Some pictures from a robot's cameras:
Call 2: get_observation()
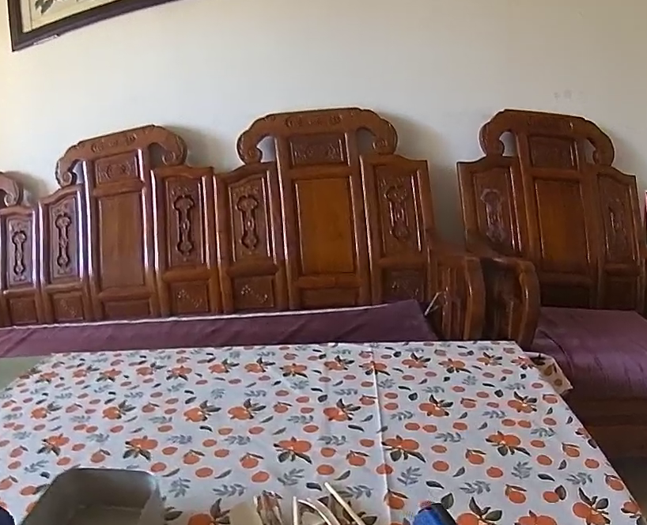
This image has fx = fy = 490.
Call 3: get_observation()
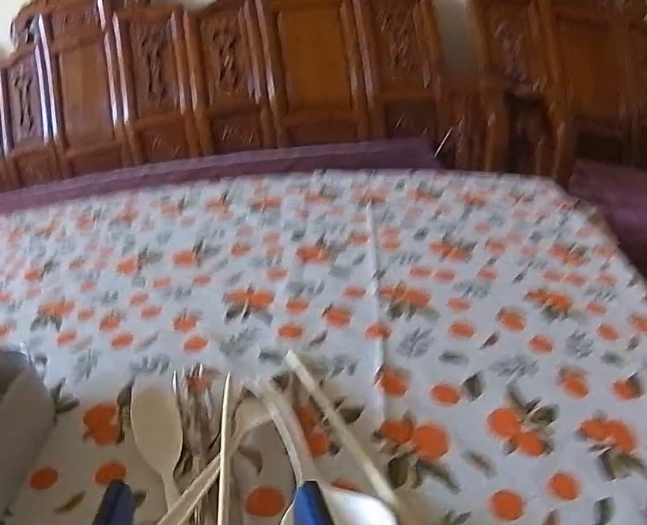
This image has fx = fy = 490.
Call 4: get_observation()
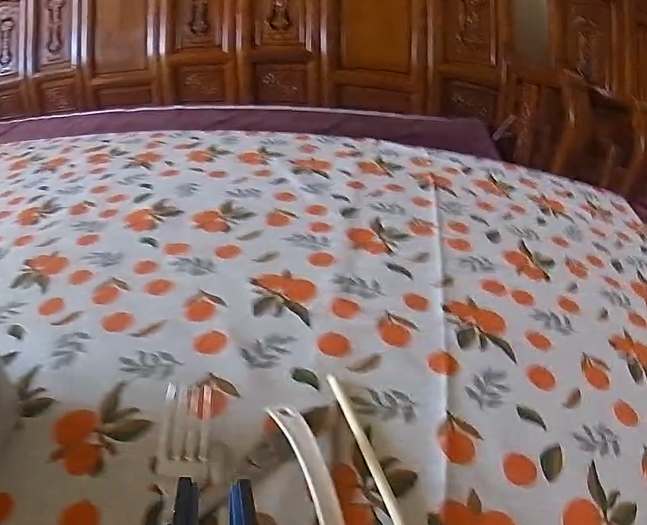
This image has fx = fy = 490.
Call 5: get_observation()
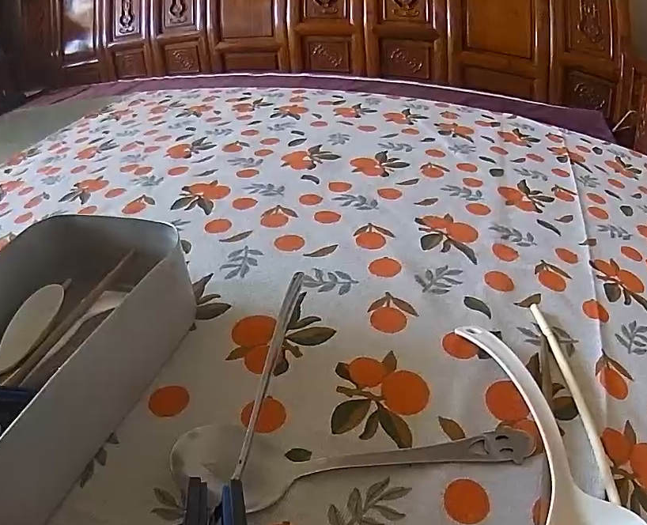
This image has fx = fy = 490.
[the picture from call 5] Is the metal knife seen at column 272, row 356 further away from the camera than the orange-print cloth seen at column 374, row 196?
No.
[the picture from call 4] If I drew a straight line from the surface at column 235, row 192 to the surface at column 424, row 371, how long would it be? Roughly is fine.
The distance is about 1 ft.
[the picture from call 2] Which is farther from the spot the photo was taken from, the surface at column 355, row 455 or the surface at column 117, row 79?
the surface at column 117, row 79
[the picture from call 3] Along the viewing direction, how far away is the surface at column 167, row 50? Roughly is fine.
Estimated at 4 ft.
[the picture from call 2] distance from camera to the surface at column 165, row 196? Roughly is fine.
The surface at column 165, row 196 sits about 5 ft away.
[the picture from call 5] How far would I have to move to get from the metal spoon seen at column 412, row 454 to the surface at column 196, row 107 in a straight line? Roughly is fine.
It's about 2 ft.
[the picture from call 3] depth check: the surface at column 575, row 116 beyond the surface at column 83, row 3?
No.
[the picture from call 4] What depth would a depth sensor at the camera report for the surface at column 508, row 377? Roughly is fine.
Close to 1 ft.
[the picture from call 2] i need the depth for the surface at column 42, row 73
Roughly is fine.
Roughly 5 ft from the viewpoint.
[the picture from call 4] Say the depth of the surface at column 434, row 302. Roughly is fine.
It's roughly 1 ft from the lens.
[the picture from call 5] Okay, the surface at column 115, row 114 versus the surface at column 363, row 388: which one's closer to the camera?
The surface at column 363, row 388 is closer to the camera.
